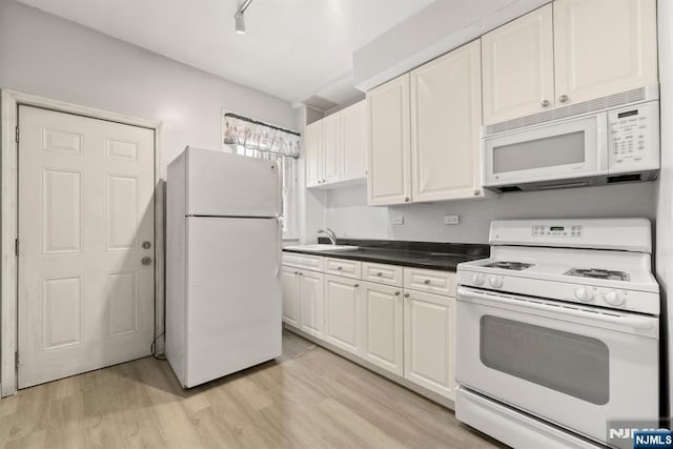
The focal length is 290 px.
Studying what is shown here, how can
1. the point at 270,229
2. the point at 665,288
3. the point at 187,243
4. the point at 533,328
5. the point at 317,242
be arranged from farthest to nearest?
1. the point at 317,242
2. the point at 270,229
3. the point at 187,243
4. the point at 533,328
5. the point at 665,288

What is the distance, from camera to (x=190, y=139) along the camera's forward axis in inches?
114

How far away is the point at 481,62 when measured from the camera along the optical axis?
1945 mm

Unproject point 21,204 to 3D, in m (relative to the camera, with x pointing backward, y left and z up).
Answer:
(-2.06, 2.20, 0.14)

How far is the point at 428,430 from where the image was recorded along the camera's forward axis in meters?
1.65

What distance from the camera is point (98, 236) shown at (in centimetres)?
237

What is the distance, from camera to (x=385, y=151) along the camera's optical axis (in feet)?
8.35

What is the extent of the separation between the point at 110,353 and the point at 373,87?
3.16 meters

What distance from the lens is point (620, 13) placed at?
1439 millimetres

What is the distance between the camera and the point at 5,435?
1.60m

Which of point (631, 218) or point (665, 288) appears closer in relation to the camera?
point (665, 288)

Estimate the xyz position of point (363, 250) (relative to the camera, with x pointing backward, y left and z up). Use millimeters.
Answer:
(-2875, -262, -256)

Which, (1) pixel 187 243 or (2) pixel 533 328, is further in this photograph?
(1) pixel 187 243

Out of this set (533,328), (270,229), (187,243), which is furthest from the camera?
(270,229)

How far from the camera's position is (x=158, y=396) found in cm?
197

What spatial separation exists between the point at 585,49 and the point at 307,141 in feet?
8.84

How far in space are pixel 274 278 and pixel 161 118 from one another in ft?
5.95

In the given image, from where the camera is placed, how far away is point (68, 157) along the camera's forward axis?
223 centimetres

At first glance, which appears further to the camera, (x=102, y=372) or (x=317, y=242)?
(x=317, y=242)

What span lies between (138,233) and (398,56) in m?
2.62

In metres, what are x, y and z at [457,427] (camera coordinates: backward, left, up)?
(-1.67, -0.69, -1.15)

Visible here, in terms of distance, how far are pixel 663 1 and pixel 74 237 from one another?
3.67 meters

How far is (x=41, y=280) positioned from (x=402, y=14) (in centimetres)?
329
